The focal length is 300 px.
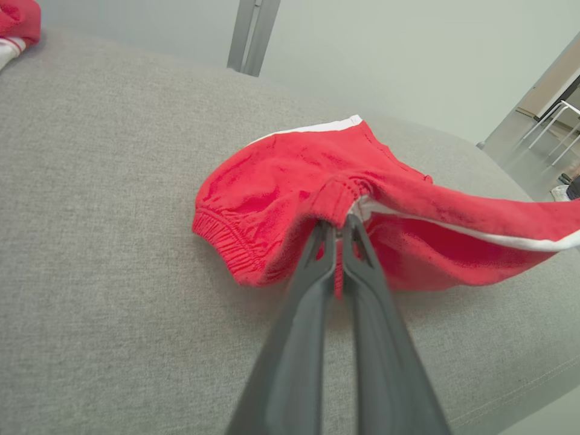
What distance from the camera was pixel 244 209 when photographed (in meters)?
0.226

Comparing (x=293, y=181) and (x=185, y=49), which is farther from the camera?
(x=185, y=49)

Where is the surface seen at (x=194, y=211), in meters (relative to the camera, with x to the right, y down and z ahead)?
(-0.072, -0.005, 0.238)

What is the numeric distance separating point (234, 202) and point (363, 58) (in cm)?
71.9

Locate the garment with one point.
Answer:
(329, 200)

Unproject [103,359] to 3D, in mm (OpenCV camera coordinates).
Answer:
(-99, 76, 169)

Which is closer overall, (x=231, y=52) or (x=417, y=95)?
(x=231, y=52)

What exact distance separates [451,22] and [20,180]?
93.9cm

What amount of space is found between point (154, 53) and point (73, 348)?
37.6 centimetres

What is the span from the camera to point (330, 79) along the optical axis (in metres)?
0.785

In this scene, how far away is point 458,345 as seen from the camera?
24.9cm

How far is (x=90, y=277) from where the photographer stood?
7.42 inches

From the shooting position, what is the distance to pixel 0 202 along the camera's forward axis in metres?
0.197

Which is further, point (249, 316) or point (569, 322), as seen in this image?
point (569, 322)

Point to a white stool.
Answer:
[577, 112]

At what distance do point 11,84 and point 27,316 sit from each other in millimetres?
215

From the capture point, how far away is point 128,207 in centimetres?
22.2

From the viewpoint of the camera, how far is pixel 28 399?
0.495 feet

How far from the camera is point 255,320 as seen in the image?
204 mm
